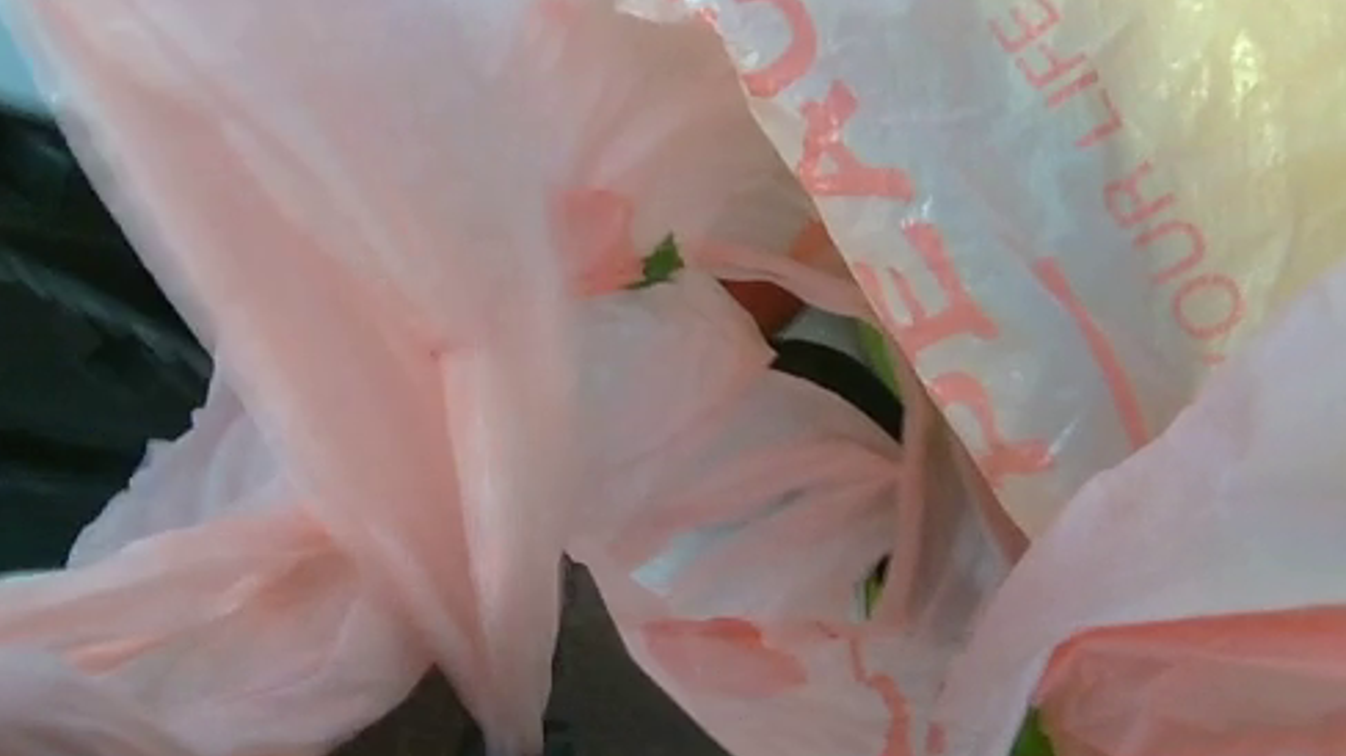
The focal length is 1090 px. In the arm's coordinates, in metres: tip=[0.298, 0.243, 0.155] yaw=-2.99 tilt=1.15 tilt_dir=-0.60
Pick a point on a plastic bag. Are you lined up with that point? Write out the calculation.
Plastic bag: at (1093, 70)
Going straight down, the gripper lands at: (777, 540)
Gap right in the picture ≈ 0.043 m
Gap up in the picture ≈ 0.065 m
Picture right, in the arm's axes = (cos(yaw), sin(yaw)) = (cos(-2.99), sin(-2.99)) = (-0.989, -0.151)
Picture up, in the arm's axes = (-sin(yaw), cos(yaw)) = (0.151, -0.989)
Move = gap right × picture right + gap up × picture up = 0.043 × (-0.989, -0.151) + 0.065 × (0.151, -0.989) = (-0.033, -0.071) m
Target = tip + move = (0.298, 0.243) + (-0.033, -0.071) = (0.265, 0.172) m
Length of the move = √((-0.033)² + (-0.071)²) = 0.078 m
Lined up (within 0.02 m)? 0.078 ≥ 0.02, so no
